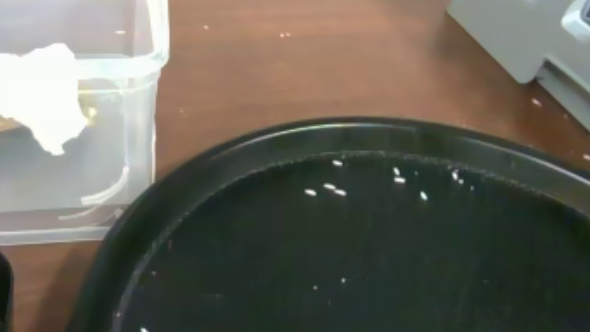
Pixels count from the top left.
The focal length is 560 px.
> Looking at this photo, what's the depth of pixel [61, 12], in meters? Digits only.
0.407
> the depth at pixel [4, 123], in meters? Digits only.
0.246
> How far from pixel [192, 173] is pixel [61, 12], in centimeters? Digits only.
18.4
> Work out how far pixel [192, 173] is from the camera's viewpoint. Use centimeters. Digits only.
32.4
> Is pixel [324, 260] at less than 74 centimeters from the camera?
Yes.
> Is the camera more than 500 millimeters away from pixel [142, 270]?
No.
